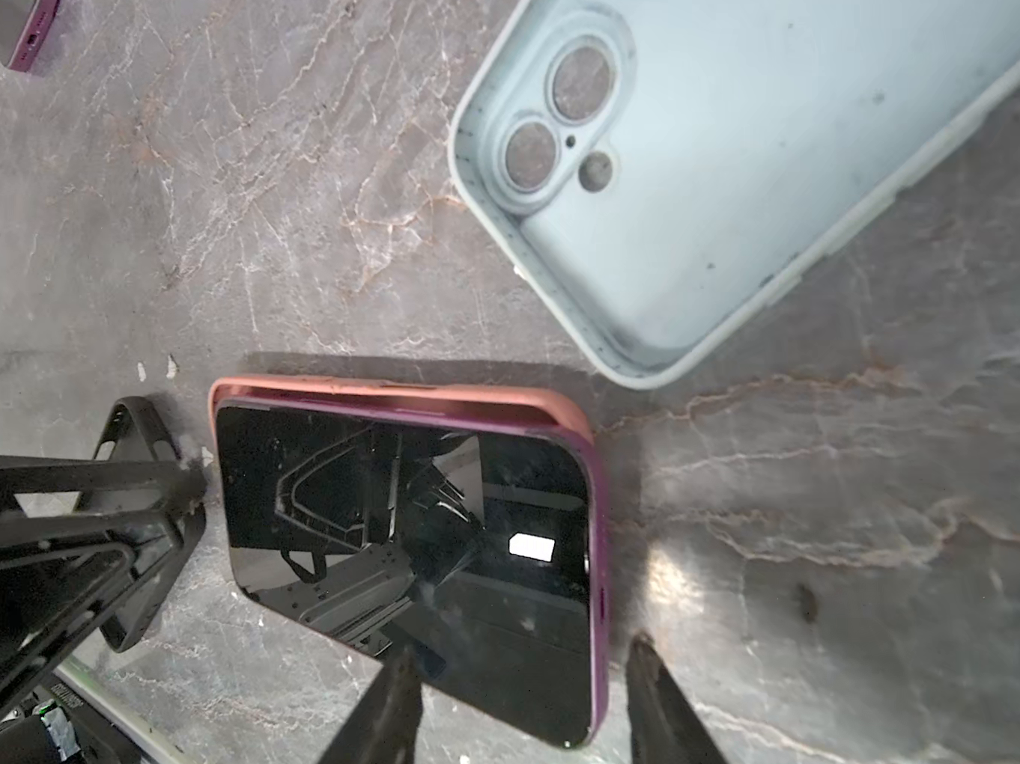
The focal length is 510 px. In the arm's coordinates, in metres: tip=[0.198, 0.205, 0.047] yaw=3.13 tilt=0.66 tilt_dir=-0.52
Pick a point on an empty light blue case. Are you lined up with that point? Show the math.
Empty light blue case: at (753, 153)
Going straight down, the gripper lands at: (572, 613)
Error right in the image ≈ 0.029 m
Error up in the image ≈ 0.089 m
Image right, in the arm's axes = (cos(yaw), sin(yaw)) = (cos(3.13), sin(3.13)) = (-1.000, 0.012)
Image up, in the arm's axes = (-sin(yaw), cos(yaw)) = (-0.012, -1.000)
Move = error right × image right + error up × image up = 0.029 × (-1.000, 0.012) + 0.089 × (-0.012, -1.000) = (-0.030, -0.089) m
Target = tip + move = (0.198, 0.205) + (-0.030, -0.089) = (0.168, 0.116) m
Distance to move = √((-0.030)² + (-0.089)²) = 0.094 m
Lined up (within 0.02 m)? 0.094 ≥ 0.02, so no
